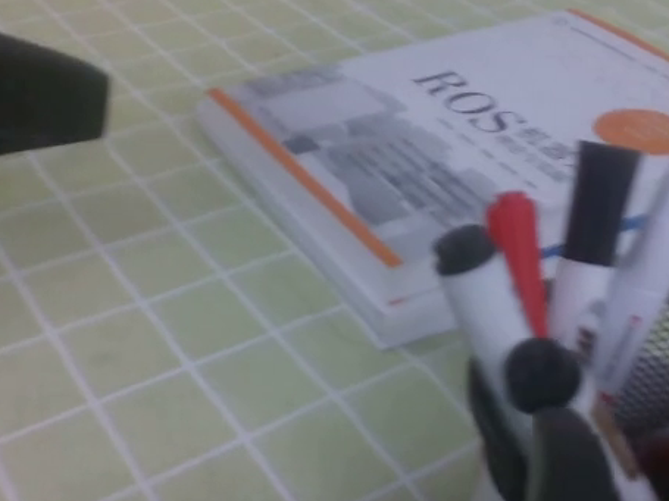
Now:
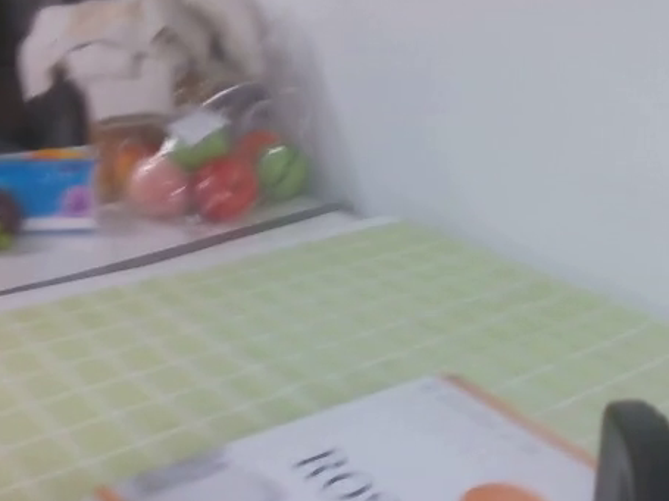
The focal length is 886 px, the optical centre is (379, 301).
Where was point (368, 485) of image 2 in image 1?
[492, 104]
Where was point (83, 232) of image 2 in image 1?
out of view
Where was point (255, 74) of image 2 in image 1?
out of view
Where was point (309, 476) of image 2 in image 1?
[428, 93]
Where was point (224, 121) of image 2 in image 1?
out of view
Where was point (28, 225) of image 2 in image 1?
out of view
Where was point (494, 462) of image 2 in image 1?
[632, 90]
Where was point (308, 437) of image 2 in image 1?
[428, 58]
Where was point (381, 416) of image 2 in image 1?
[507, 44]
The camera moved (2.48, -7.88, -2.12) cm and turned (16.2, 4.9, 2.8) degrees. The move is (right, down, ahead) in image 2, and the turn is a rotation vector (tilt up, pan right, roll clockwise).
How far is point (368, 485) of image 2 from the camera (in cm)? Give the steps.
Match in image 1: (492, 104)
Lens distortion: small
Corrected for the turn = (492, 104) rotated by (-16.2, -4.9, -2.8) degrees = (410, 355)
Parallax in y = 355 - 485 = -130 px
Pixels from centre = 355 - 301 = 54 px
Depth = (focal length * move down - pixels from centre * move ahead) / parallax = (886 * (-7.88) - 54 * (-2.12)) / (-130) = (-6981.68 - (-114.48)) / (-130) = -6867.2 / (-130) = 52.8 cm
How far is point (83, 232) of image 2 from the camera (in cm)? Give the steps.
Match in image 1: out of view, so can't triangulate
Depth: about 106.1 cm
